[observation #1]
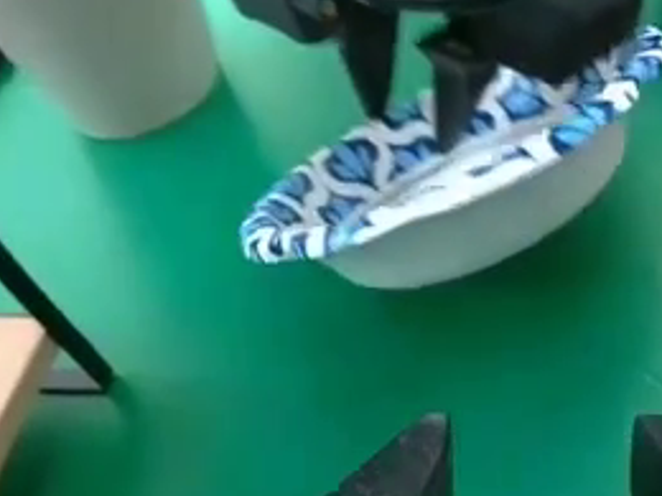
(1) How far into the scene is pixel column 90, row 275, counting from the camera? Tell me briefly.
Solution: 42.8 cm or so.
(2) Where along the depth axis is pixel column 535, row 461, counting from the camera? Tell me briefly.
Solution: Its depth is about 28.8 cm.
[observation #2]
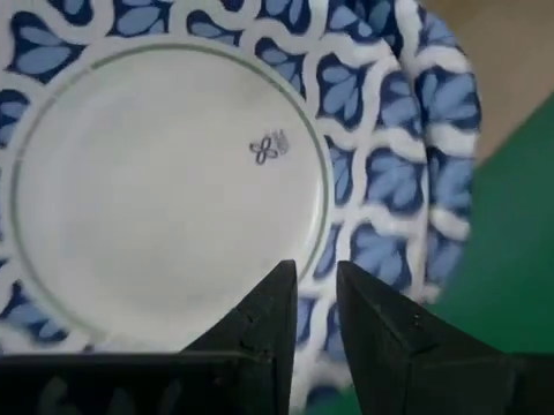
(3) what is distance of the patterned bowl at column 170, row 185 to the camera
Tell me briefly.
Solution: Around 16.2 cm.
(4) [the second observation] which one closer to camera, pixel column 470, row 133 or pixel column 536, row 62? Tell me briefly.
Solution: Pixel column 470, row 133 is closer to the camera.
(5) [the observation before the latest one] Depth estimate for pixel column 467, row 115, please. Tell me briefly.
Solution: Around 34.8 cm.
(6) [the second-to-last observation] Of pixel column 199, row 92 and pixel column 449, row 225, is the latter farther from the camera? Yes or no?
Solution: no
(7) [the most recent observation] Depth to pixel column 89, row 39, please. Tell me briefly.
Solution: Around 14.9 cm.
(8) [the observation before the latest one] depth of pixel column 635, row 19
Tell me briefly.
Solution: I'd say 28.4 cm.
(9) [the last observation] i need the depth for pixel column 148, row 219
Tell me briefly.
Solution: About 15.9 cm.
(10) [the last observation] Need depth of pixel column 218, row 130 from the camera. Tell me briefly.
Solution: 16.3 cm from the camera.
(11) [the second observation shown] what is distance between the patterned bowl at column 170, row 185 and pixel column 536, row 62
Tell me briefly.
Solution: My estimate is 17.7 cm.
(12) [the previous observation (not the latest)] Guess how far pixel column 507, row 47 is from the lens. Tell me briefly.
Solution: About 28.4 cm.
